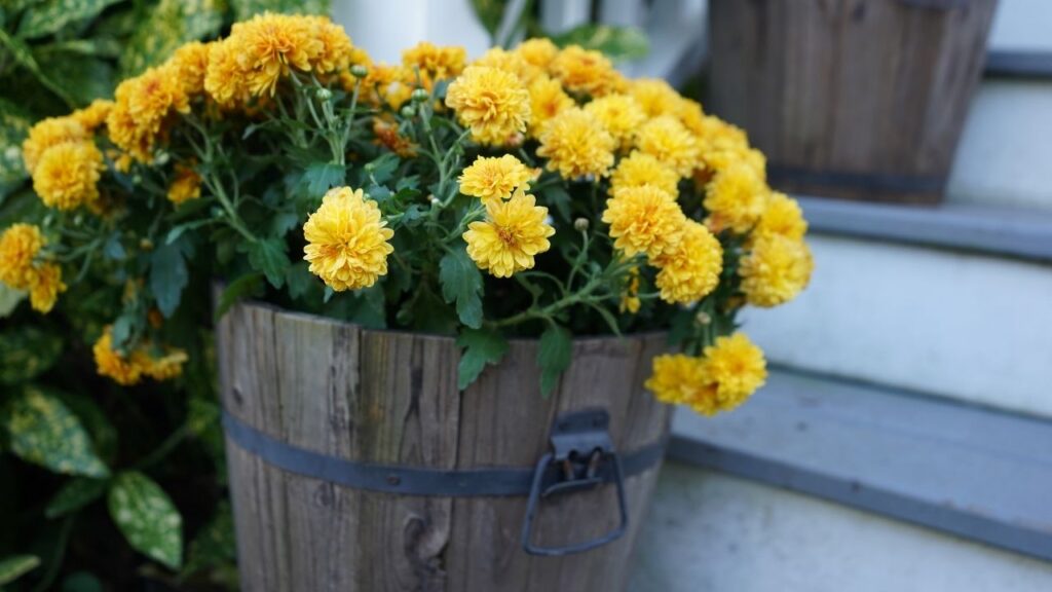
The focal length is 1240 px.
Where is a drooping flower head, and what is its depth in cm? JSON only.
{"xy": [347, 241], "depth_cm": 67.4}
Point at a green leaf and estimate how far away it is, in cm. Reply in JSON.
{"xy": [146, 517], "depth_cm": 104.3}
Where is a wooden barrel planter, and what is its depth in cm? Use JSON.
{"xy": [429, 458], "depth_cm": 80.1}
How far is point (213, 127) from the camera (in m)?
0.83
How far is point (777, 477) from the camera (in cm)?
100.9
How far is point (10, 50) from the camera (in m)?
1.04
